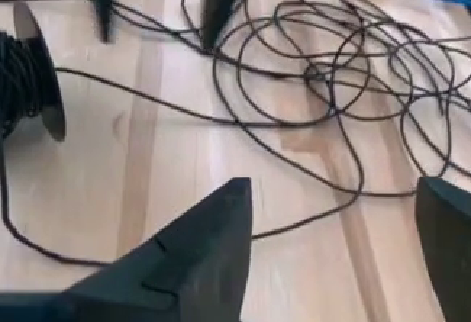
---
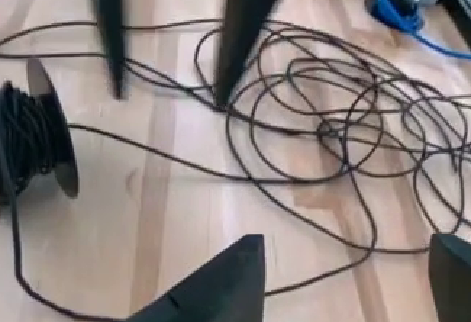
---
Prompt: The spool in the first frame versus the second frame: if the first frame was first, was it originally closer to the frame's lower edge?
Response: No.

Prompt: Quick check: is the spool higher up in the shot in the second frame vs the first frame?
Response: No.

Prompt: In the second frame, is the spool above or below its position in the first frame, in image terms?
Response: Below.

